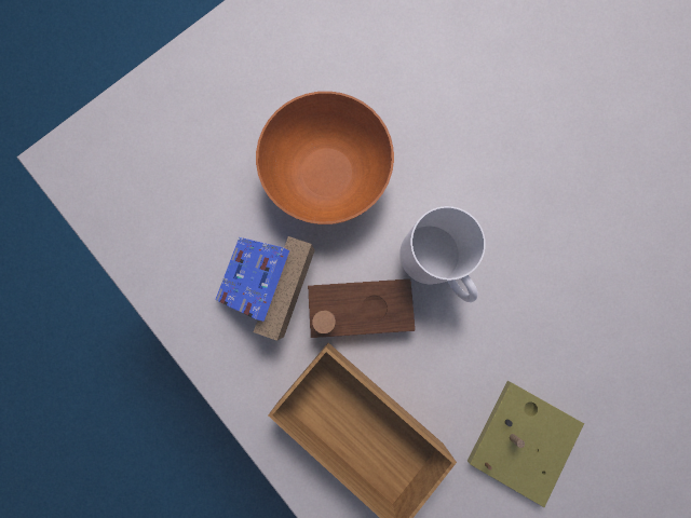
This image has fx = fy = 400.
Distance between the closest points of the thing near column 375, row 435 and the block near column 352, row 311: 0.01 m
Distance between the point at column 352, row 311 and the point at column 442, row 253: 0.15 m
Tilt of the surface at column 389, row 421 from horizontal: 0°
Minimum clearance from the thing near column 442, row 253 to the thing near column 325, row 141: 0.05 m
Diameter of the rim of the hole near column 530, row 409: 0.02 m
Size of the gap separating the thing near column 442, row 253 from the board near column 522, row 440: 0.12 m
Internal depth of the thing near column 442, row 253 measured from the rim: 0.10 m
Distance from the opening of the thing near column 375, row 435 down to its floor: 0.06 m
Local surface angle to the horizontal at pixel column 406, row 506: 90°
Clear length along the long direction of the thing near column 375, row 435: 0.19 m
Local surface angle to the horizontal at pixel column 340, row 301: 0°
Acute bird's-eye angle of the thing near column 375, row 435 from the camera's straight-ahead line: 48°
